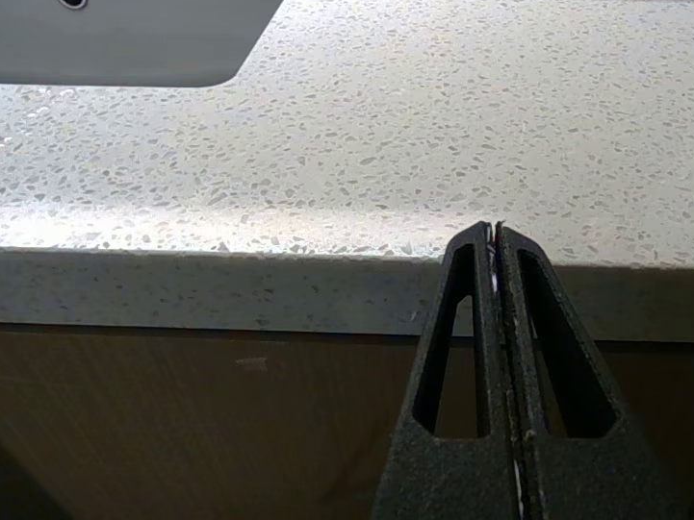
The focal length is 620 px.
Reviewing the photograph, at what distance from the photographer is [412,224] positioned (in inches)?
8.83

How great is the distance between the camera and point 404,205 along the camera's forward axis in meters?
0.234

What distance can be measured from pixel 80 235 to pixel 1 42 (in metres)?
0.524

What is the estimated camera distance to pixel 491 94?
29.5cm

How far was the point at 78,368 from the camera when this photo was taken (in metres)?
0.269

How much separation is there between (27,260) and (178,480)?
140mm

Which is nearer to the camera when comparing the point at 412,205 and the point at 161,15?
the point at 412,205

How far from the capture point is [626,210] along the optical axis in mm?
222

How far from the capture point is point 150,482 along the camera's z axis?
0.324 meters

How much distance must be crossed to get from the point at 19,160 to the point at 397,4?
0.776ft

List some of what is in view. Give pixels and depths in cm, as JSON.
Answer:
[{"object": "basin", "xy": [51, 6], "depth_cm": 62.5}, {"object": "counter", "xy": [445, 142], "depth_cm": 26.5}]

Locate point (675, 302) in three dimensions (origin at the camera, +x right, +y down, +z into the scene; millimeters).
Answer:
(116, 15, 203)

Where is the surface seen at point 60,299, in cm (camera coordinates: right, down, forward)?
(-10.2, 1.5, 24.4)

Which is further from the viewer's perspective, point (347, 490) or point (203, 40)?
point (203, 40)

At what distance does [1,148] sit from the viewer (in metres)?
0.290

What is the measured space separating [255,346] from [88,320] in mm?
62

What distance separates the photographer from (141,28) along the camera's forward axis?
620 millimetres

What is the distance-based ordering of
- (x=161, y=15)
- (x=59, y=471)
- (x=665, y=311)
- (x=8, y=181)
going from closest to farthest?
(x=665, y=311) < (x=8, y=181) < (x=59, y=471) < (x=161, y=15)
